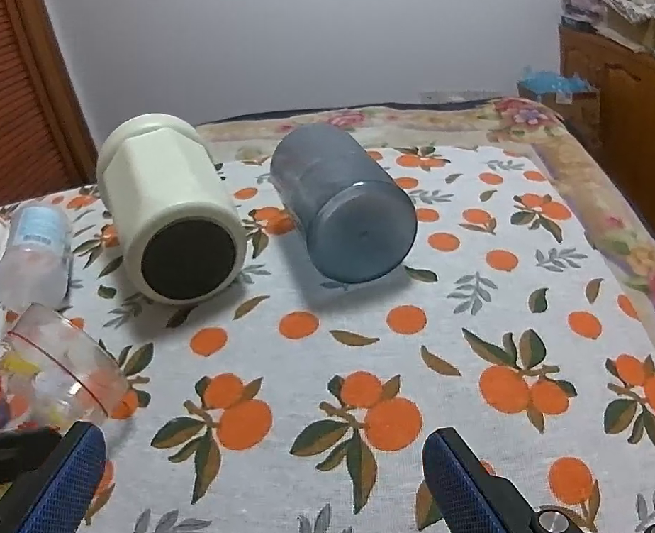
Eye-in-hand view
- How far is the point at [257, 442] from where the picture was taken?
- Roughly 16.8 cm.
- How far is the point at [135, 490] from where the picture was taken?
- Roughly 15.0 cm.
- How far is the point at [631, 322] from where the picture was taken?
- Roughly 19.7 cm.
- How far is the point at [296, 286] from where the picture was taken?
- Roughly 25.0 cm.
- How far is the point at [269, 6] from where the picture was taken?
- Roughly 178.2 cm.
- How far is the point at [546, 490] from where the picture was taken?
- Roughly 13.6 cm.
